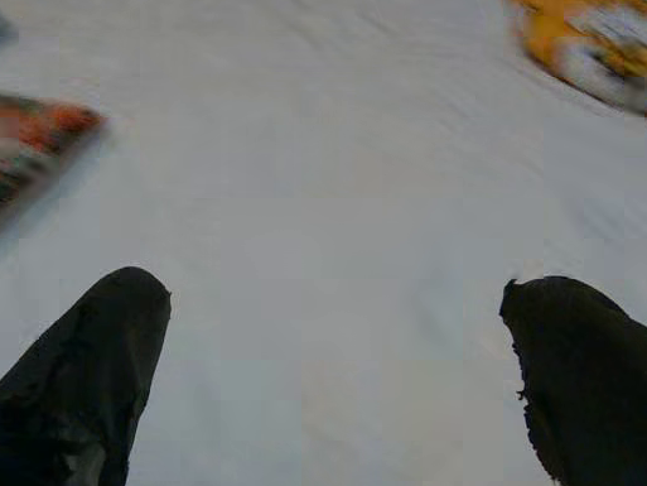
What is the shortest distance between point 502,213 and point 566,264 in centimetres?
6.2

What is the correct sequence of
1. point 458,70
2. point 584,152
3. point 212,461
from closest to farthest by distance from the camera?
point 212,461, point 584,152, point 458,70

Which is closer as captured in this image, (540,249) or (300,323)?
(300,323)

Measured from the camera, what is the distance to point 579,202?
1.417ft

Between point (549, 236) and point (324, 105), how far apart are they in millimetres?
242

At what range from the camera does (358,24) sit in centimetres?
68.0

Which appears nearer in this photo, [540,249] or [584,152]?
[540,249]

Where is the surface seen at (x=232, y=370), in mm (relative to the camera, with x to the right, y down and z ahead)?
(-50, 71, 279)

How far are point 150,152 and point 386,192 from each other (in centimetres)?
19.5

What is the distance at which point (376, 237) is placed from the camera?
1.216 feet

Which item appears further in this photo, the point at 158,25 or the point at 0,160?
the point at 158,25

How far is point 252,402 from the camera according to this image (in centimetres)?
26.8

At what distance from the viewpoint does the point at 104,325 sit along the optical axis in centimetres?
7.4

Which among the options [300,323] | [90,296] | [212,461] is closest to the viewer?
[90,296]

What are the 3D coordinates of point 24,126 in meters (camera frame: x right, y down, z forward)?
(-0.239, -0.093, 0.400)

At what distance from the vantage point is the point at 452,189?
1.395ft

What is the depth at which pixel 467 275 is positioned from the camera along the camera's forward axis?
0.354 metres

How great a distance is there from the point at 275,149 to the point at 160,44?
23.9cm

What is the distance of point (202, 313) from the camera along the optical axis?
30.3 cm

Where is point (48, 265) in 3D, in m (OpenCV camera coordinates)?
(-0.175, 0.015, 0.316)

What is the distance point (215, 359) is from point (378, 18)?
0.576m

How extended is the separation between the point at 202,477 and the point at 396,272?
0.582ft

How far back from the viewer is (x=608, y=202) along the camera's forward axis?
43.6 cm
